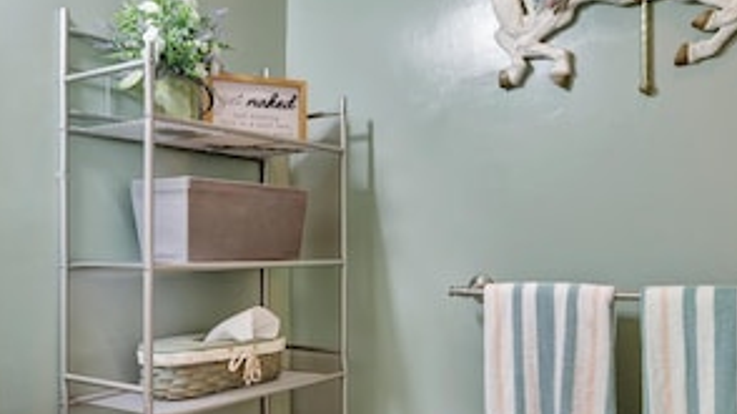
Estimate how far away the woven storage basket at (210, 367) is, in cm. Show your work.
Edge pixels: (152, 367), (284, 367)
Physical size ≈ 25.5 cm
Size in the image = 284 - 152 = 132 px
Focal length ≈ 720 px
Distance from the camera = focal length · physical size / size in the image = 720 · 25.5 / 132 = 139.1 cm
